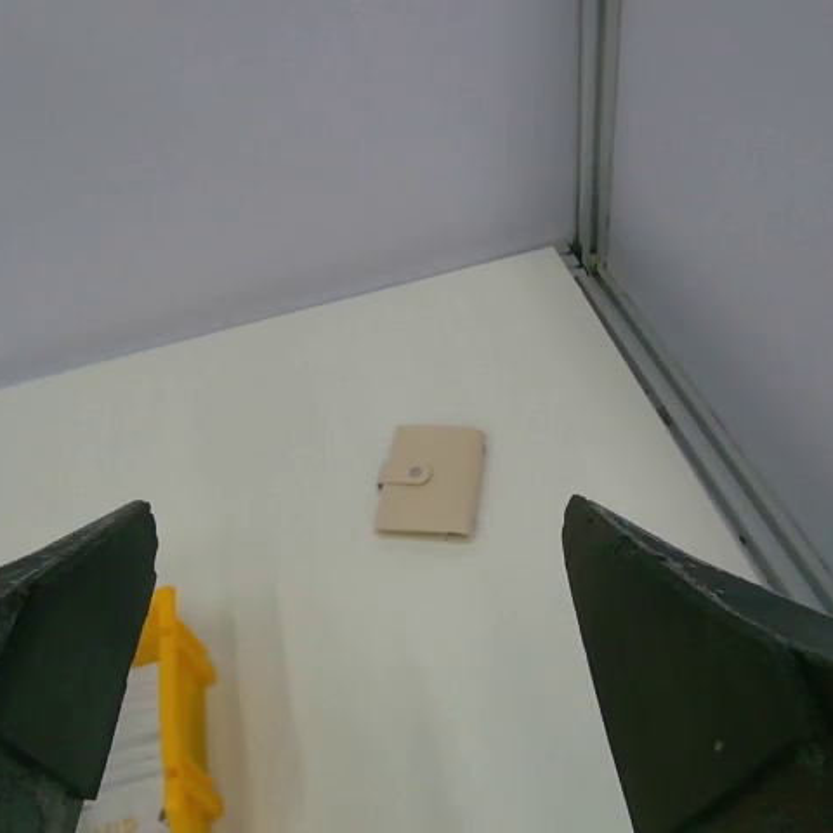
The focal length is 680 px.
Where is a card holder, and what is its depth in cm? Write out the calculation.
Location: (432, 481)
Opposite edges: (379, 478), (481, 482)
Apparent size = sqrt((481 - 379)^2 + (482 - 478)^2) = 102 px
True size: about 8.5 cm
Depth = focal length * true size / apparent size = 680 * 8.5 / 102 = 56.7 cm
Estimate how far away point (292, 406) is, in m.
0.67
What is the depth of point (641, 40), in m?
0.56
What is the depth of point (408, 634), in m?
0.48
